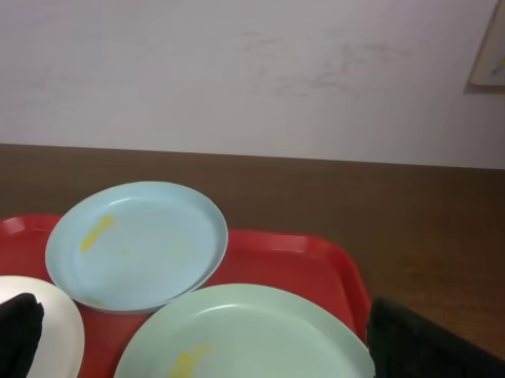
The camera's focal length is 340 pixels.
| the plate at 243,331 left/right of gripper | right |
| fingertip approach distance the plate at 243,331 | 13.5 centimeters |
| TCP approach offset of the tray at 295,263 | 22.6 centimeters |
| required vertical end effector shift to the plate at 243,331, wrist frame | 15.4 centimeters down |
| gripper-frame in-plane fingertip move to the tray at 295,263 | 9.8 centimeters right / 15.3 centimeters down |
